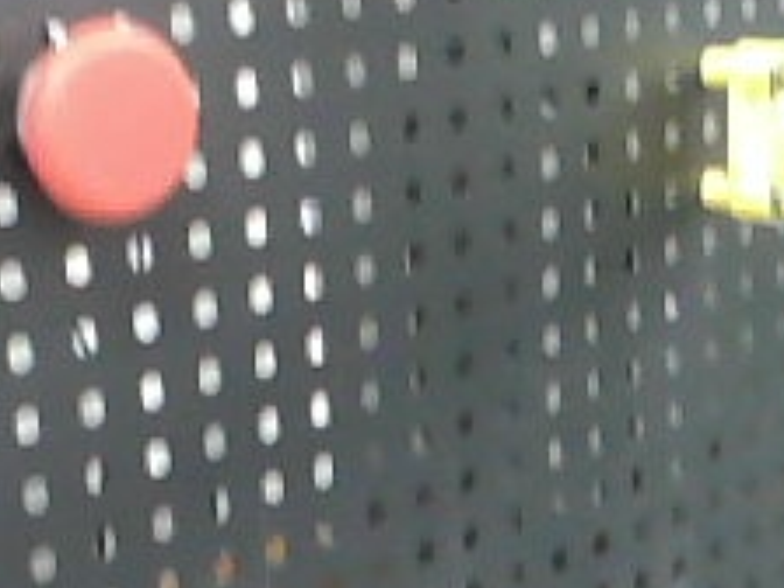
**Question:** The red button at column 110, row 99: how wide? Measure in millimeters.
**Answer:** Roughly 38 millimeters

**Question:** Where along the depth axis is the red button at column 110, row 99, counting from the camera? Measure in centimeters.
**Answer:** Roughly 33 centimeters

